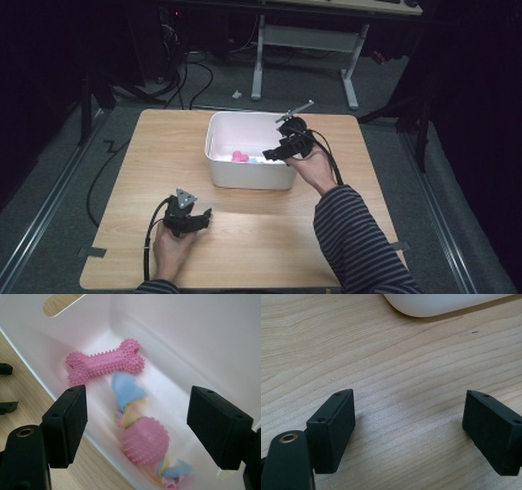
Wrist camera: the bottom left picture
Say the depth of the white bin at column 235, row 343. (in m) Close to 0.198 m.
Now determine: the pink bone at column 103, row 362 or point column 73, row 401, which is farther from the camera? The pink bone at column 103, row 362 sits farther back.
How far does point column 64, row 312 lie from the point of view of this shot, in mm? 228 mm, roughly.
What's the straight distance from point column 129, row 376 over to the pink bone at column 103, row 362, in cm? About 4.5 cm.
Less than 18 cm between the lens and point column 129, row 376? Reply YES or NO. NO
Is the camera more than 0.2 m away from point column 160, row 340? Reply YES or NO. YES
